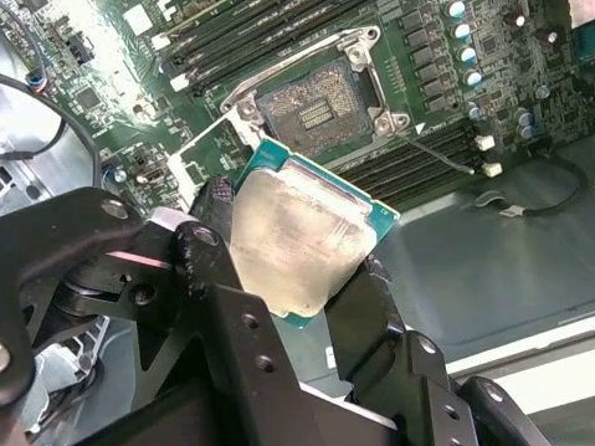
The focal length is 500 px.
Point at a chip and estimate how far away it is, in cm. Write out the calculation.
Pixel: (313, 113)
Edge pixels: (271, 132), (360, 93)
Apparent span = sqrt((360 - 271)**2 + (132 - 93)**2) = 97 px
Real span ~ 5.8 cm
Depth = focal length * real span / apparent span = 500 * 5.8 / 97 = 29.9 cm
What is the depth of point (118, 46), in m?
0.286
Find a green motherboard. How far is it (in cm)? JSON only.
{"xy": [360, 70], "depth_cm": 28.8}
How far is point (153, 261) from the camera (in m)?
0.108
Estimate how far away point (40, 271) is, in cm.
8.0
